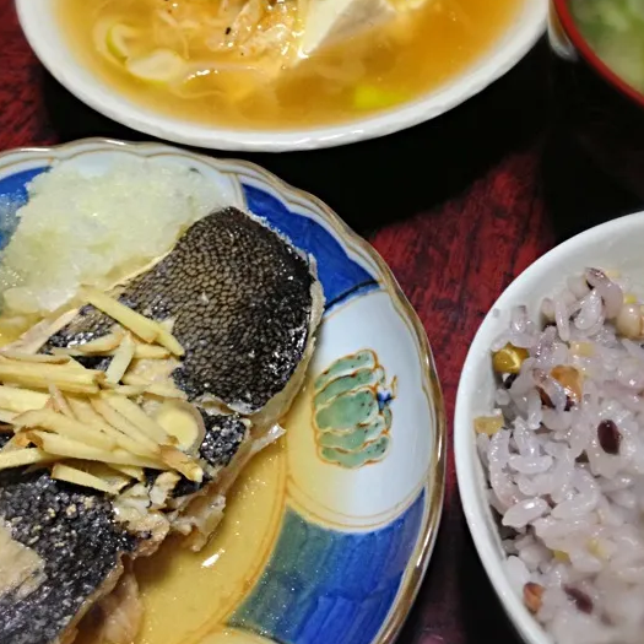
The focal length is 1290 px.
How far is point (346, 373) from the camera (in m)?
0.332
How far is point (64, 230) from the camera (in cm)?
35.0
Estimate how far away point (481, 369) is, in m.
0.284
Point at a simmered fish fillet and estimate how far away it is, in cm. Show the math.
Position in the image: (225, 310)
Edge pixels: (82, 308), (320, 315)
Apparent span = √((320 − 82)² + (315 − 308)²) = 238 px
True span ≈ 6.0 cm
Distance = focal length × true span ÷ apparent span = 1290 × 6.0 ÷ 238 = 32.5 cm
